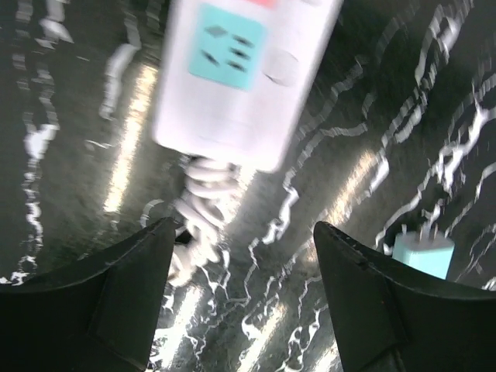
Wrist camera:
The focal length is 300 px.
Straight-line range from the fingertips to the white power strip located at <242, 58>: 3 in.
